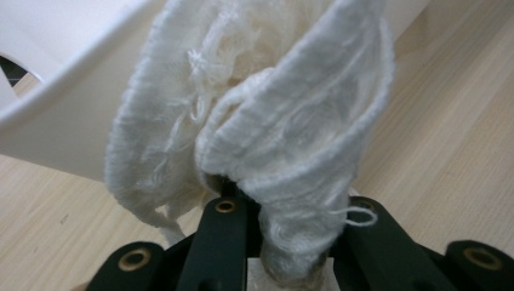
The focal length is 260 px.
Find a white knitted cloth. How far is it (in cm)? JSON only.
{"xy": [253, 103], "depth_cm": 5.8}
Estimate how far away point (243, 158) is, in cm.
6.7
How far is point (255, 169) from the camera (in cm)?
6.7
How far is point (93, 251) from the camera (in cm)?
20.6
